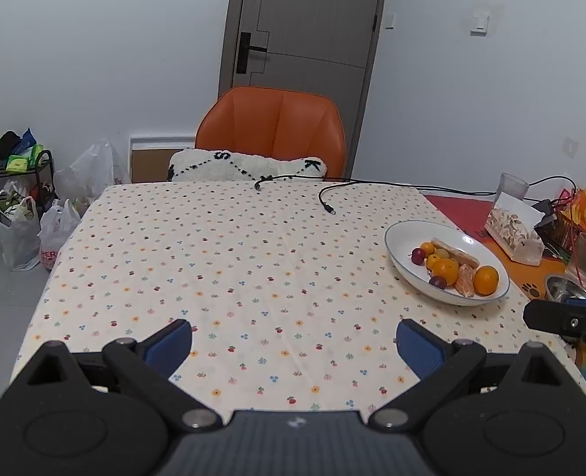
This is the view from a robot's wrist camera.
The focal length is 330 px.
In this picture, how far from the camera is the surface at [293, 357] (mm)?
About 305 mm.
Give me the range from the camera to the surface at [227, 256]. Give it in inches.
I'd say 17.2 in.
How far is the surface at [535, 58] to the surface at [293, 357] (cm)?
roughly 117.4 cm
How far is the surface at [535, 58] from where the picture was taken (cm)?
Somewhere near 74.5 cm.
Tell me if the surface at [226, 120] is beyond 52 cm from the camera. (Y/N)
Y.
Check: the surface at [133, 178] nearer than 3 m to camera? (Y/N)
Y.
